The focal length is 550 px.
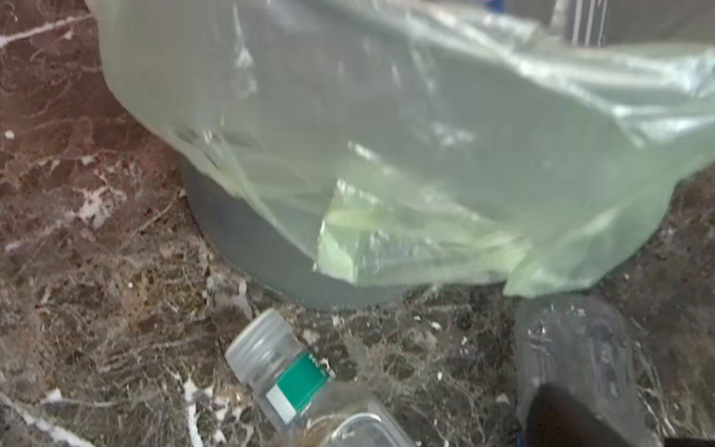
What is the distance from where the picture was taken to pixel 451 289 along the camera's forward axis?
0.418 m

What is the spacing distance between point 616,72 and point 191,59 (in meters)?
0.094

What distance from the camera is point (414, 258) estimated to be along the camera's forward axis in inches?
8.16

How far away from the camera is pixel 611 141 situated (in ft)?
0.401

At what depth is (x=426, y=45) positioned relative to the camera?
11.0cm

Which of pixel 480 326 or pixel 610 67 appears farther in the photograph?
pixel 480 326

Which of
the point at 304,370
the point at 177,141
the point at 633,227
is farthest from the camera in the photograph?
the point at 304,370

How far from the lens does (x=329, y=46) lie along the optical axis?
115mm

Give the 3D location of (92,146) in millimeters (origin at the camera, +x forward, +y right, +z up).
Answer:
(377, -195, 50)

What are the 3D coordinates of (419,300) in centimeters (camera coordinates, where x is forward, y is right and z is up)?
(40.9, 3.9, -4.5)

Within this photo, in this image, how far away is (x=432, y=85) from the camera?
0.378 feet

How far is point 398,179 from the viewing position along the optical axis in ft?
0.449

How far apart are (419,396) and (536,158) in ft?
0.928

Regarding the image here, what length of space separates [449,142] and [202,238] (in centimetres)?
28.6

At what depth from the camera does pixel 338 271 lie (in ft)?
0.679

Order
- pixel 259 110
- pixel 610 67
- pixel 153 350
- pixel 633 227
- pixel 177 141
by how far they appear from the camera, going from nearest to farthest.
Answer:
pixel 610 67, pixel 259 110, pixel 177 141, pixel 633 227, pixel 153 350

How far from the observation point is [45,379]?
0.322m

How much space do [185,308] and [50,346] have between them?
8.4 cm

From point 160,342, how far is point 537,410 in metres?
0.287

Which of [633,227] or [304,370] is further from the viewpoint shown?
[304,370]

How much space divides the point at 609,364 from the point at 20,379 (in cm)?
34.1

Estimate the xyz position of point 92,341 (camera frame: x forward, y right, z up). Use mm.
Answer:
(337, -165, -69)

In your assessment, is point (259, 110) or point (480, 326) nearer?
point (259, 110)
